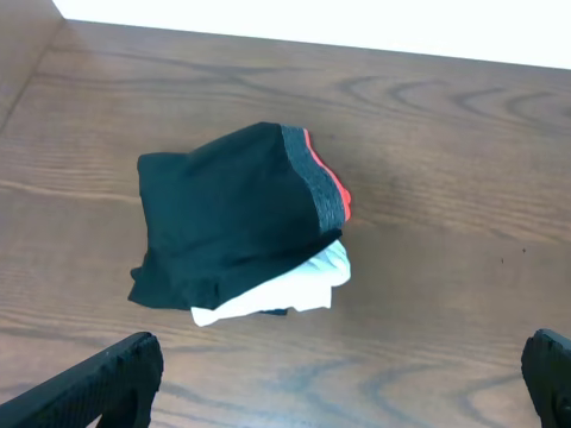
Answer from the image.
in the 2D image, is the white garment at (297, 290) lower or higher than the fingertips Higher.
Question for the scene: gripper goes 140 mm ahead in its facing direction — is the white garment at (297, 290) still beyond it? Yep.
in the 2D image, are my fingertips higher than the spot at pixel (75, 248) Nope.
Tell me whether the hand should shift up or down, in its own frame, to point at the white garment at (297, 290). Down.
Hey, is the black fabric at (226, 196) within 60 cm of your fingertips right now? Yep.
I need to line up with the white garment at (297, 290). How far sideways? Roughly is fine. Left: 6 cm.
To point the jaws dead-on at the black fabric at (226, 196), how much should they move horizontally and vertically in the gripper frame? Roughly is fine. Left: 14 cm, down: 11 cm.
